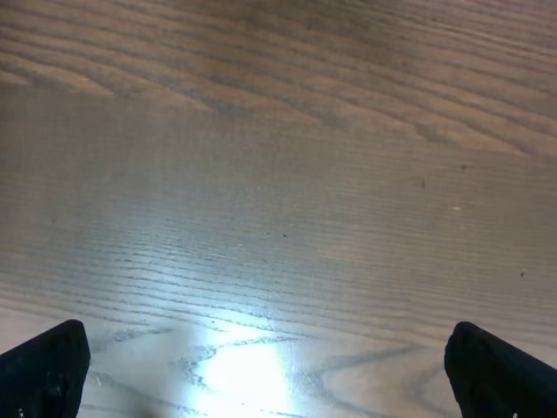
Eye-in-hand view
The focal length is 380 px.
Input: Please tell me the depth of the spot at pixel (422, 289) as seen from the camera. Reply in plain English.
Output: It's about 337 millimeters away.
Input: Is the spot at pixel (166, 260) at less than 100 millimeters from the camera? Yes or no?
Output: No.
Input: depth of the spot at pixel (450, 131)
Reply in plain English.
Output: Approximately 319 millimeters.
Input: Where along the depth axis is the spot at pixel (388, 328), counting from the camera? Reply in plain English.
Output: Somewhere near 337 millimeters.
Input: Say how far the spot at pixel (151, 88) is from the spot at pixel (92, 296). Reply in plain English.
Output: That's roughly 172 millimeters.
